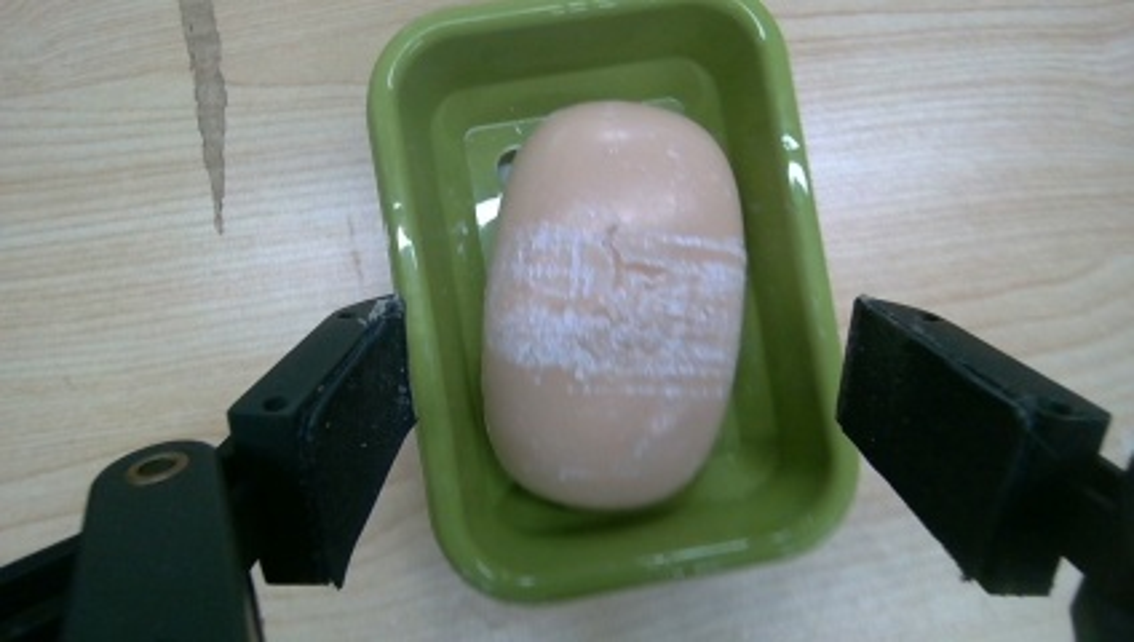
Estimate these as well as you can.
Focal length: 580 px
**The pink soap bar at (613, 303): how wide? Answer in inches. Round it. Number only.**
2

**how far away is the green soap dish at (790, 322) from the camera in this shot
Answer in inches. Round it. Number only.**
5

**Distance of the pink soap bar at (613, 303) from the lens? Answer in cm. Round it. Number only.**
12

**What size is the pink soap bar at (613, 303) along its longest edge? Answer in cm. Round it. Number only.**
9

